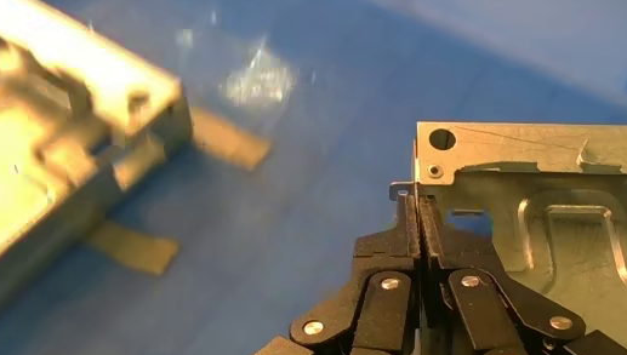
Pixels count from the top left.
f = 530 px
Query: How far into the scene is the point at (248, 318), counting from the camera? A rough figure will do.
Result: 26 cm.
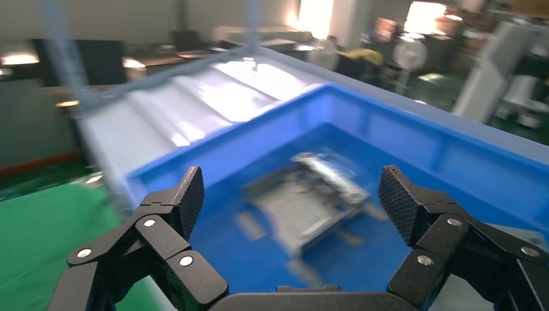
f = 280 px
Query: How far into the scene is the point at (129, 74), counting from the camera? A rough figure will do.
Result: 187 cm.
